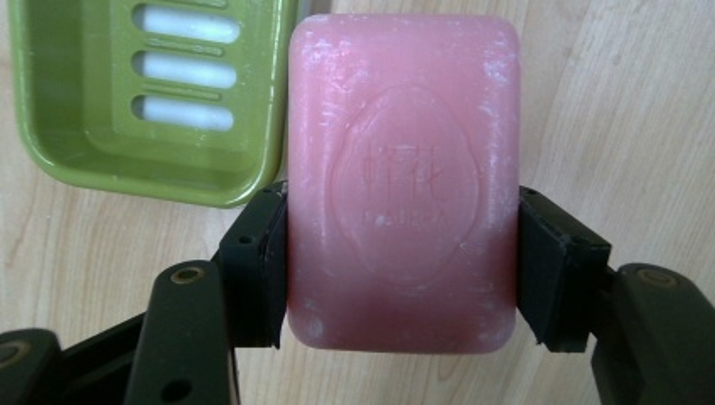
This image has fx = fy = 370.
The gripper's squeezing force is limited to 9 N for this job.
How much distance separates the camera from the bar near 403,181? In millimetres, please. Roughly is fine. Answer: roughly 70 millimeters
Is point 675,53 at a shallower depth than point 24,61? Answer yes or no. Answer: no
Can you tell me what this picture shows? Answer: A black gripper is holding a pink bar of soap above a light wooden surface, next to a green soap dish with slots.
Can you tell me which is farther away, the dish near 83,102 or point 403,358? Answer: point 403,358
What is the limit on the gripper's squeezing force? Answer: The squeezing force is limited to 9 N.
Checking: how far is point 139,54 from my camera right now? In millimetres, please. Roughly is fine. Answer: roughly 143 millimeters
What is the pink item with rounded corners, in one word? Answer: Soap
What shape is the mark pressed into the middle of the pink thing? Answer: It is an oval outline.
